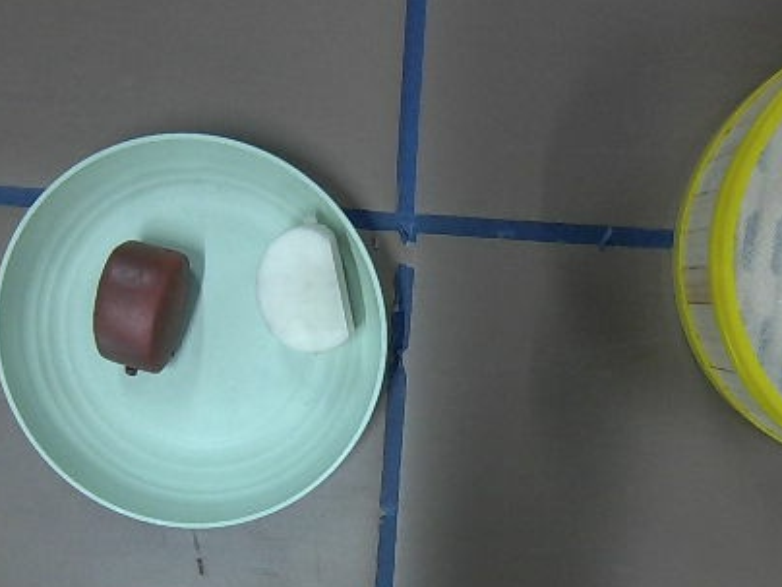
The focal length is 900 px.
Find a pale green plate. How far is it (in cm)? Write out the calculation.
Position in the image: (213, 442)
Opposite edges: (189, 134), (189, 525)
Size in pixels = 525 - 134 = 391 px
True size ≈ 19.9 cm
Depth = focal length · true size / size in pixels = 900 · 19.9 / 391 = 45.8 cm
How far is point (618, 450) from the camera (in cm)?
49.2
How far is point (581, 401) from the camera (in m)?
0.488
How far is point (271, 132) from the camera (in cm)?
46.7
